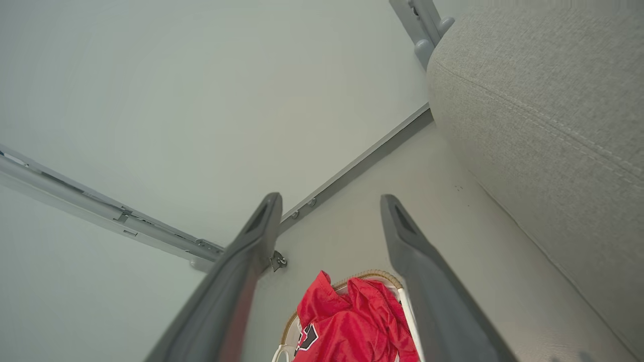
Q1. Tell me the distance from the camera to the jersey near (351, 322).
A1. 42.6 cm

Q2. Compared with the spot at pixel (117, 233), is the spot at pixel (569, 27) closer to the camera? Yes or no?
A2. yes

Q3. What is the depth value of the spot at pixel (515, 144)?
A3. 23.2 cm

